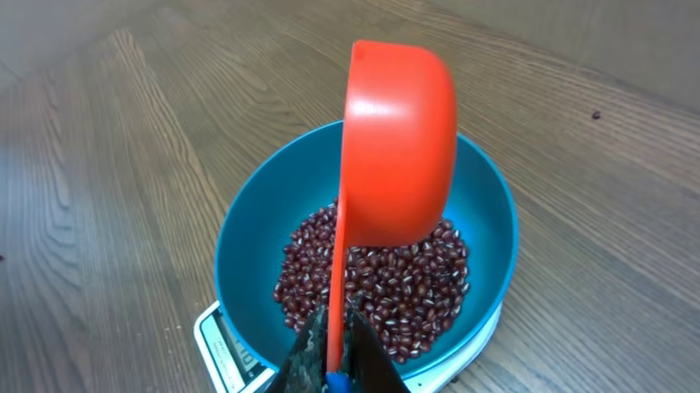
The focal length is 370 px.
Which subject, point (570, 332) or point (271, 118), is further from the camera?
point (271, 118)

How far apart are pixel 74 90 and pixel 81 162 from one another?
0.23m

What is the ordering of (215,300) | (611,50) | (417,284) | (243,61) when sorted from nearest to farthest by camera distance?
(417,284) < (215,300) < (611,50) < (243,61)

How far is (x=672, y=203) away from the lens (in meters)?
0.27

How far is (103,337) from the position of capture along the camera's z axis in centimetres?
32.2

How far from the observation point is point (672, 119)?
31.2 cm

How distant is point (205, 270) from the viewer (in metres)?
0.34

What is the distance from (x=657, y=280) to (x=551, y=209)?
0.261 ft

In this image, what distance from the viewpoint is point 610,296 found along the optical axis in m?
0.24

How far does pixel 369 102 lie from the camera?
0.303 feet

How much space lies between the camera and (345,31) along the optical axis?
525mm

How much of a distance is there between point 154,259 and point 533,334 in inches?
13.29

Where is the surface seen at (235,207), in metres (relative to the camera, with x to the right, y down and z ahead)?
(-0.073, 0.007, 0.234)

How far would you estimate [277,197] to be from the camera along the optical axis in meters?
0.26

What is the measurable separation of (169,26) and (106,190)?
0.40 meters

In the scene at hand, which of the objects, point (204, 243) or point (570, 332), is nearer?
point (570, 332)

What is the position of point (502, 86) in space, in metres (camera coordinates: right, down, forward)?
(0.160, -0.115, 0.384)

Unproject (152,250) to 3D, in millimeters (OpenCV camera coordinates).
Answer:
(-201, 54, 368)

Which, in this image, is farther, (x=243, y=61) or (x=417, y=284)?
(x=243, y=61)

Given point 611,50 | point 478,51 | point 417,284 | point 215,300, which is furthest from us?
point 478,51

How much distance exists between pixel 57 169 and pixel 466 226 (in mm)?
547

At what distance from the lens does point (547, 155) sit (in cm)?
32.1

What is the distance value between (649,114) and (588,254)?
0.16 meters
